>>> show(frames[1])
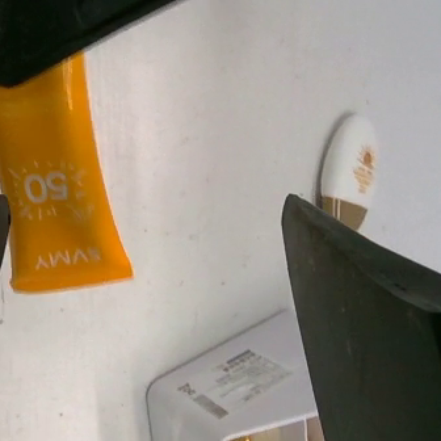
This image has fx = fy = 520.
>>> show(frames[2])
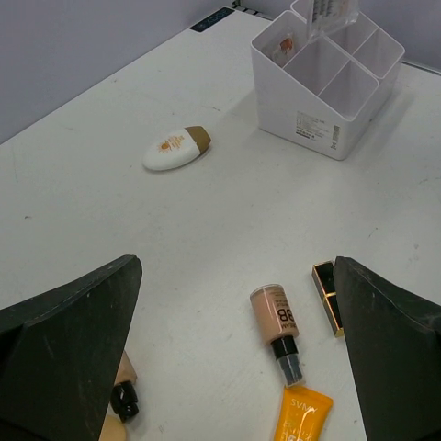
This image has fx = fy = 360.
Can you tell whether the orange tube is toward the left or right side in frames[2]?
right

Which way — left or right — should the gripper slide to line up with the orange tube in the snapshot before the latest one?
left

